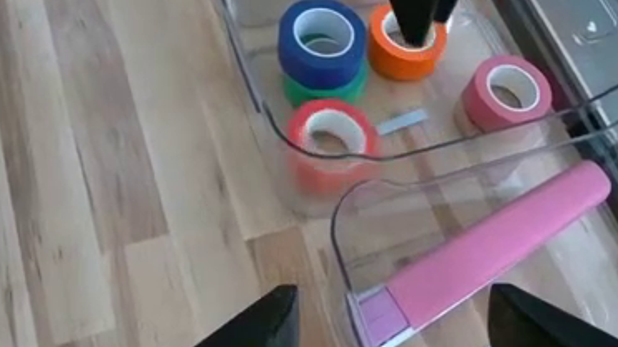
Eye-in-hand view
Right now, the green roll at (298, 93) is 30.3 cm from the gripper tips.
The forward distance from the fingertips along the gripper's pointing direction to the pink stapler at (431, 286) is 17.4 cm.
Relative to the gripper's fingertips, the blue roll at (319, 29) is positioned 3.1 cm to the left, 4.3 cm up and 31.6 cm forward.
